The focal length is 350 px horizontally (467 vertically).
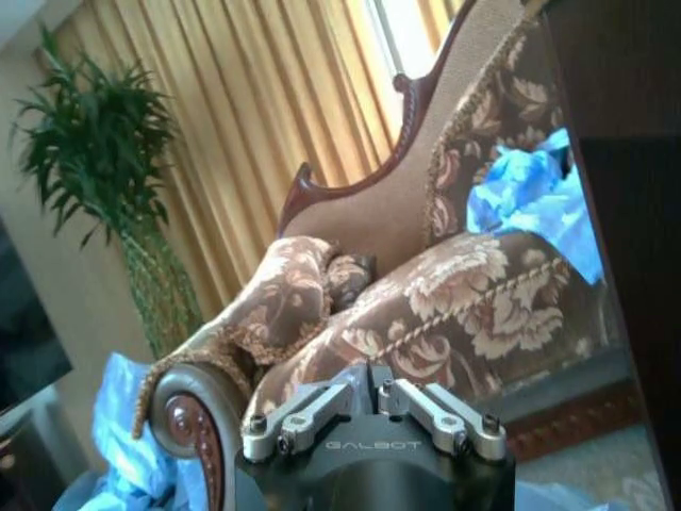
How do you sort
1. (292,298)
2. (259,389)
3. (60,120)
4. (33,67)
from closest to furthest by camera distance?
1. (259,389)
2. (292,298)
3. (60,120)
4. (33,67)

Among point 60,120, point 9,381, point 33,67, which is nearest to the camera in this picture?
point 60,120

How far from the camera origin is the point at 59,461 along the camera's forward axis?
195.6 centimetres

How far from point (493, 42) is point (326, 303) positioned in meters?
1.138

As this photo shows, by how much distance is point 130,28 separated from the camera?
2.536m

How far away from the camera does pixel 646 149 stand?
0.347 meters

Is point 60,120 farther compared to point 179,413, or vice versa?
point 60,120

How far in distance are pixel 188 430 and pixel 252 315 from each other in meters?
0.315

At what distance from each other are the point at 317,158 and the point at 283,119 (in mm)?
320

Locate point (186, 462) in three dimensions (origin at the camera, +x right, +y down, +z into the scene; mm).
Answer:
(-611, 583, 1333)

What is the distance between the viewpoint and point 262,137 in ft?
8.330

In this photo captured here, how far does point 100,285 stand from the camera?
230.3 centimetres

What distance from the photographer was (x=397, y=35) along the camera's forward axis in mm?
2213

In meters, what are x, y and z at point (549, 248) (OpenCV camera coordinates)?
(0.445, -0.022, 0.747)

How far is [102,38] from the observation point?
2582 mm

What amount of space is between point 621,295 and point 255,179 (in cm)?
247.1

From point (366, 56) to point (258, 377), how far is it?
1.767 m

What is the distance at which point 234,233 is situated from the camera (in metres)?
2.747

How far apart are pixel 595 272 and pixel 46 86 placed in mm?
2447

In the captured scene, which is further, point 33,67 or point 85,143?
point 33,67

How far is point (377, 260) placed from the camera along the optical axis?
1645 mm

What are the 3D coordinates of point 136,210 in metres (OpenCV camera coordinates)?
(-1.138, -0.214, 1.884)

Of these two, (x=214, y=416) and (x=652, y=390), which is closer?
(x=652, y=390)
